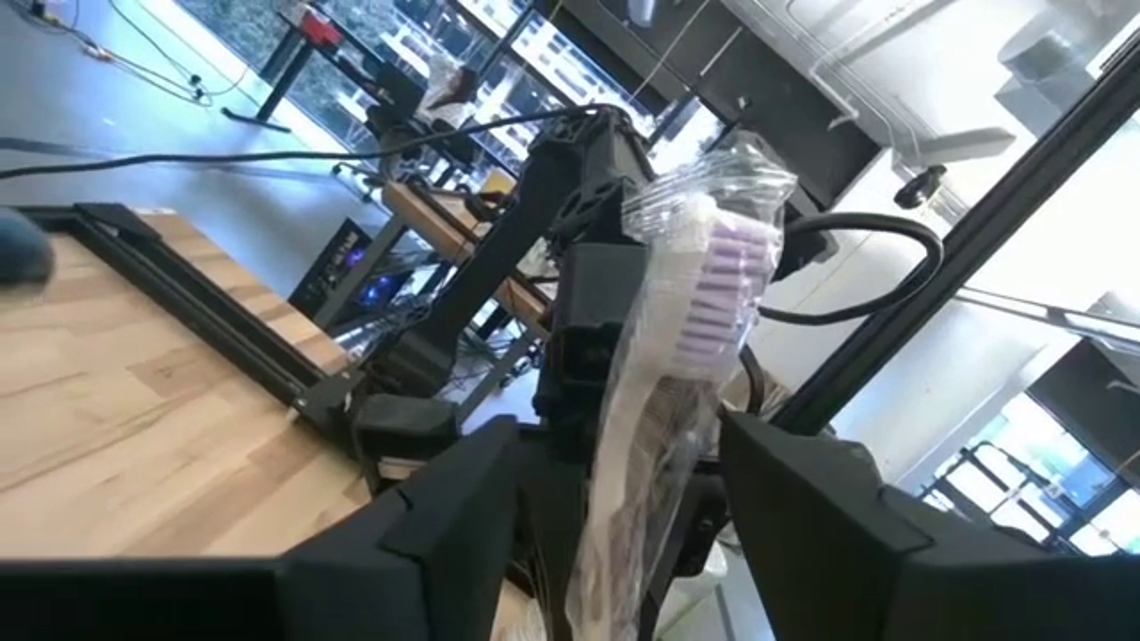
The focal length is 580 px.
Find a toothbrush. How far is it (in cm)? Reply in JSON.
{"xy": [715, 257], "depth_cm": 8.7}
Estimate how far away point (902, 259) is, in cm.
409.6
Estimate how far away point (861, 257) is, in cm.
417.9
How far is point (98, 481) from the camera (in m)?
0.416
